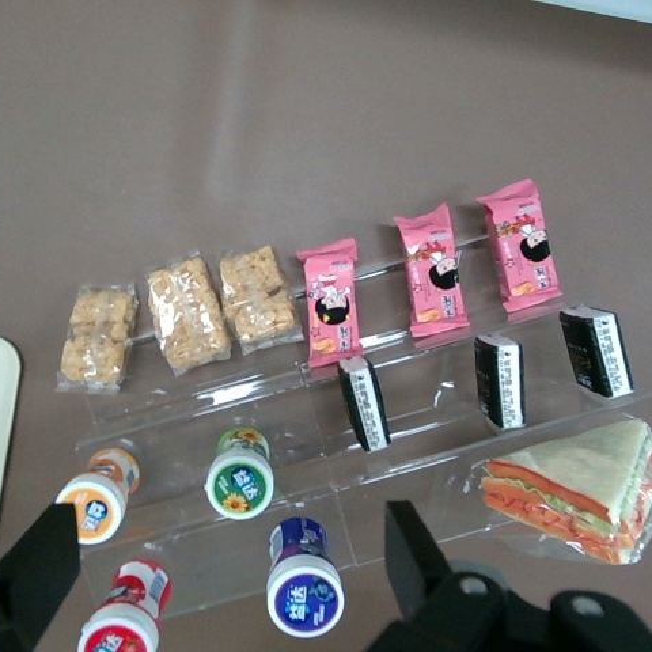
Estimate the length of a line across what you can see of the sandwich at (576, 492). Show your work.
True span ≈ 9.5 cm
Endpoints: (562, 439), (594, 555)
Apparent span = √((594 − 562)² + (555 − 439)²) = 120 px
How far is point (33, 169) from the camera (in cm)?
56.4
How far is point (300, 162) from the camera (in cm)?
56.5
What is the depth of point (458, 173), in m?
0.567
